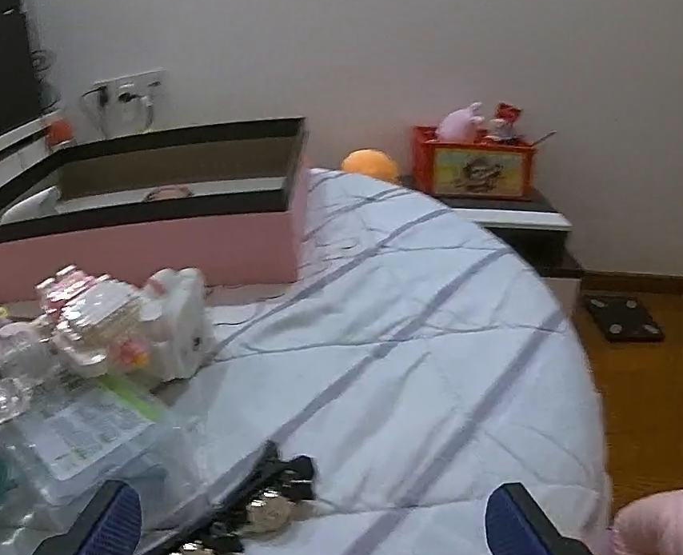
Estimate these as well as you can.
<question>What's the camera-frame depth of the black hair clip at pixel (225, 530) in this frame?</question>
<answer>It's roughly 13.5 centimeters from the lens.</answer>
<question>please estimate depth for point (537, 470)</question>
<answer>Maybe 16.3 centimeters.</answer>
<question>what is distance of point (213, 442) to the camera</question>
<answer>It's 18.1 centimeters away.</answer>
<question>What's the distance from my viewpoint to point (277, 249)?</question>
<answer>28.7 centimeters, roughly.</answer>
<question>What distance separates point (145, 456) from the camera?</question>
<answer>14.6 centimeters or so.</answer>
